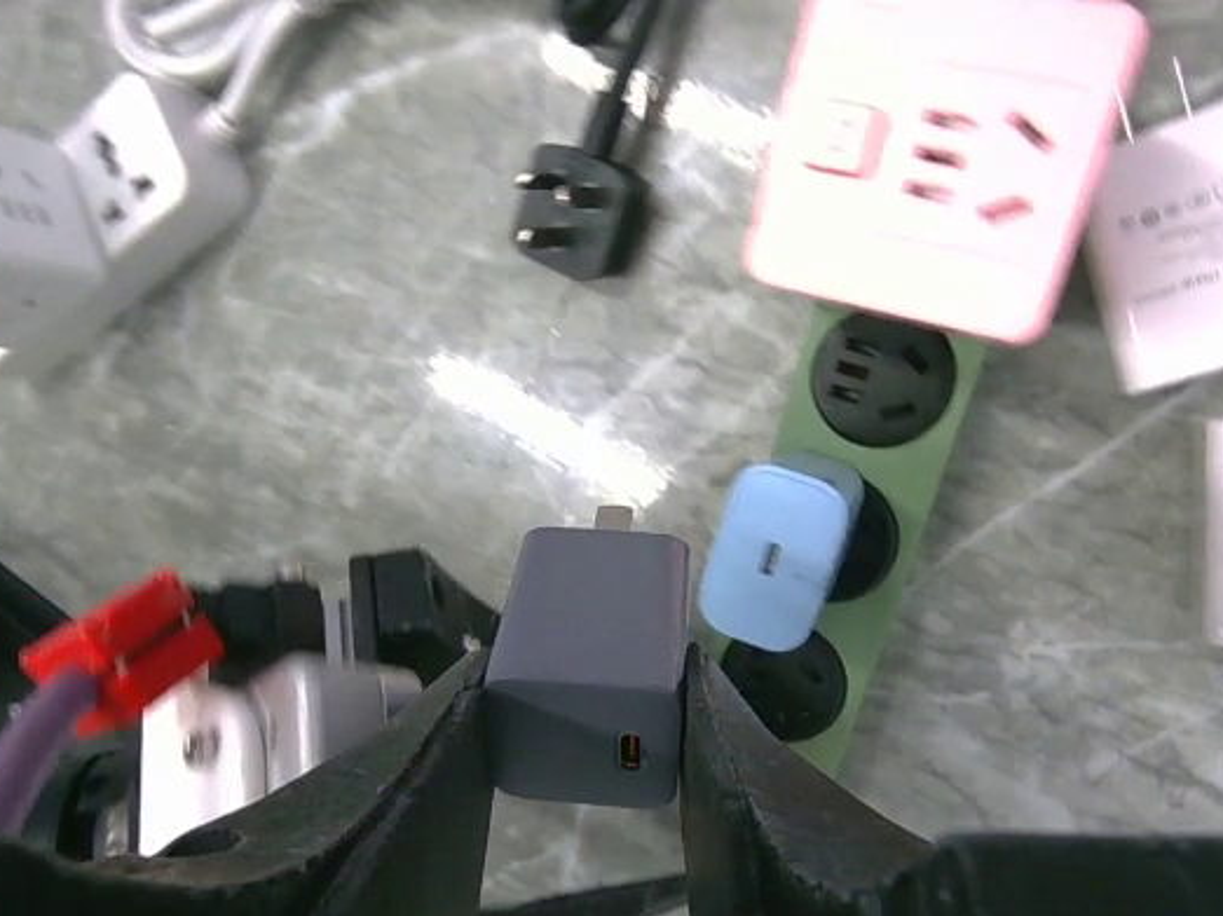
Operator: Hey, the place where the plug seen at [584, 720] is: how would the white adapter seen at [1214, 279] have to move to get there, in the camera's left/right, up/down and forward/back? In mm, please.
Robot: left: 143, down: 87 and back: 83
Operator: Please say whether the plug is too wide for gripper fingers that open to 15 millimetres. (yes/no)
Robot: yes
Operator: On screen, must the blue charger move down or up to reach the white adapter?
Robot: up
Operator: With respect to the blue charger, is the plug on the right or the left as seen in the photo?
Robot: left
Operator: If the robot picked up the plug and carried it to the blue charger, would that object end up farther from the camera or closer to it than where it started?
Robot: farther
